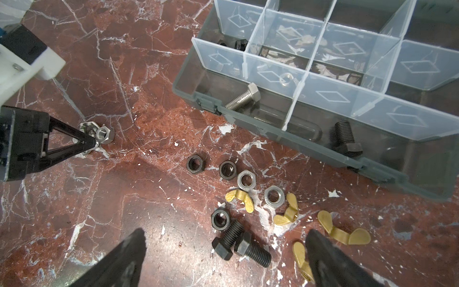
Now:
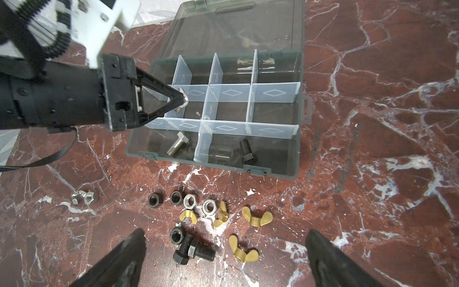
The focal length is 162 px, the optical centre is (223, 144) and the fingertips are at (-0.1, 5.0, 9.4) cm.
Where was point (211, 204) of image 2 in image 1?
[274, 193]
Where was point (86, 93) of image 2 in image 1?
out of view
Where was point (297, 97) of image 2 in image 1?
[447, 85]
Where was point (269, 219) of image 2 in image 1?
[365, 239]
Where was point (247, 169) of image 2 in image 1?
[364, 164]
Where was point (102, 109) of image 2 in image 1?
out of view
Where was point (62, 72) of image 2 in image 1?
out of view
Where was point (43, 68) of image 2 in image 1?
out of view
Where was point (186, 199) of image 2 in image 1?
[240, 175]
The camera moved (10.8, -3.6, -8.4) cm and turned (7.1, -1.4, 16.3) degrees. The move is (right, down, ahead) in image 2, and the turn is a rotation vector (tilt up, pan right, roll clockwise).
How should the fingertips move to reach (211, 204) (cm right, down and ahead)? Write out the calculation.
In image 1: (274, 193)
Lens distortion: small
Corrected for the turn = (274, 193) rotated by (-7.1, 1.4, -16.3) degrees = (296, 198)
Parallax in x = 296 - 211 = 85 px
Pixels from centre = 296 - 223 = 73 px
Depth = (focal length × move right - pixels from centre × move ahead) / parallax = (162 × 10.8 - 73 × (-8.4)) / 85 = (1749.6 - (-613.2)) / 85 = 2362.8 / 85 = 27.8 cm
Right of the camera ≈ -2.1 cm
Down from the camera ≈ 9.6 cm
From the fingertips = (right, down, depth) - fingertips = (-2.1, 9.6, 27.8) - (-0.1, 5.0, 9.4) = (-2.0, 4.6, 18.4) cm
Would closing now pinch that exact spot? no
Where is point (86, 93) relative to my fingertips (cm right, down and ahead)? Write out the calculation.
In image 1: out of view, so can't triangulate
Estimated depth ≈ 15.3 cm
Right of the camera ≈ -12.9 cm
Down from the camera ≈ -4.5 cm
From the fingertips = (right, down, depth) - fingertips = (-12.9, -4.5, 15.3) - (-0.1, 5.0, 9.4) = (-12.8, -9.5, 5.9) cm
Would closing now pinch that exact spot? no
